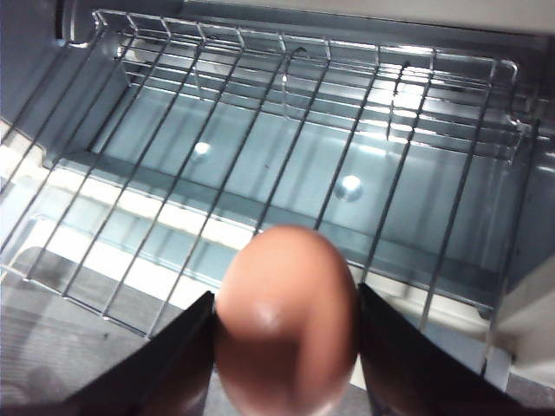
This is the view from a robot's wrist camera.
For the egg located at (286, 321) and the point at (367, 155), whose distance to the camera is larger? the point at (367, 155)
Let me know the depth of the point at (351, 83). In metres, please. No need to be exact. roughly 0.25 m
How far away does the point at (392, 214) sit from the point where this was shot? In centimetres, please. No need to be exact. roughly 21 cm
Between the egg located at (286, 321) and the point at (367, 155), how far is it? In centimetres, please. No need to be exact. roughly 16 cm
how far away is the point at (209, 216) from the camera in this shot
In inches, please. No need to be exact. roughly 8 in
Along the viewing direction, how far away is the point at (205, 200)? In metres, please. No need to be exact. roughly 0.23 m
